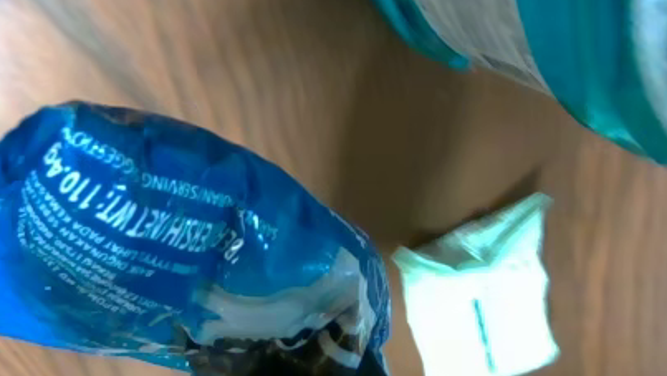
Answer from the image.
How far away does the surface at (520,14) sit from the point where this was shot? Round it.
The surface at (520,14) sits about 0.13m away.
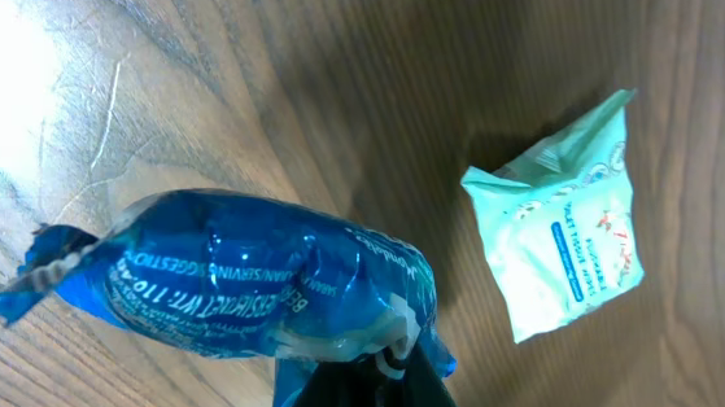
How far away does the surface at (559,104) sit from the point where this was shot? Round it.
The surface at (559,104) sits about 0.19m away.
